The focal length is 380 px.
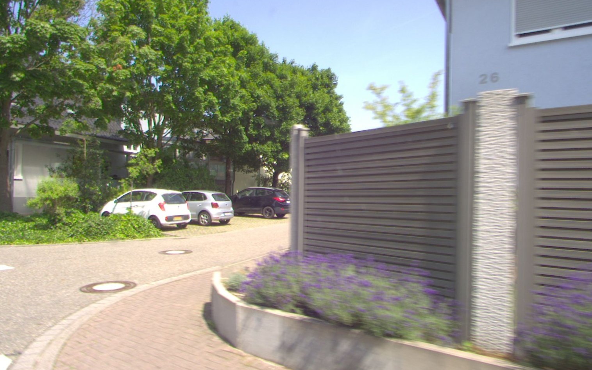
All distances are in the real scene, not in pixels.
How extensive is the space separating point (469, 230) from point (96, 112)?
15831mm

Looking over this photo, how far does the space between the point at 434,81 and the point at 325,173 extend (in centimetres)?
168

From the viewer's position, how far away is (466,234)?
295cm

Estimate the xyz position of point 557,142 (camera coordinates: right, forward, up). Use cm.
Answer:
(184, 264, 29)

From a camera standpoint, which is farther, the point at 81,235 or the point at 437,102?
the point at 81,235

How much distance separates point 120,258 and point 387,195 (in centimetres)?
679

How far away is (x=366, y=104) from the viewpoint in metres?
4.19

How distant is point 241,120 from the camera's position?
21.5 m

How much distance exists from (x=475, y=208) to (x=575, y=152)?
747 mm

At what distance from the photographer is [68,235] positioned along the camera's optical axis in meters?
11.1

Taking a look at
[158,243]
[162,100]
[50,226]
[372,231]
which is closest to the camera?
[372,231]

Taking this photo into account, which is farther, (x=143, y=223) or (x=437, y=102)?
(x=143, y=223)

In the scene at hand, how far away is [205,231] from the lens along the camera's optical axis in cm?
1457

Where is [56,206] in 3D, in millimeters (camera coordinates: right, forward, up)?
(-7190, 11751, -605)

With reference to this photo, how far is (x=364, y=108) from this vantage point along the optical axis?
387cm

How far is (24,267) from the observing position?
7.22m

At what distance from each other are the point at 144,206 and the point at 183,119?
5.23m

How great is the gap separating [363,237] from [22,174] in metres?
21.0

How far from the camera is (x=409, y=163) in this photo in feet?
11.1

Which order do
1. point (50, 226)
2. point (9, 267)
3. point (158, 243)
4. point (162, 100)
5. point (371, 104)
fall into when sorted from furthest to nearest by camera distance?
1. point (162, 100)
2. point (50, 226)
3. point (158, 243)
4. point (9, 267)
5. point (371, 104)

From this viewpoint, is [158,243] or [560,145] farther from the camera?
[158,243]

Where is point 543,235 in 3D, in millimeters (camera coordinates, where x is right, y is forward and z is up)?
(1754, 2670, -346)

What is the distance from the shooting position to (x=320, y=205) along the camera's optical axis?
422 cm
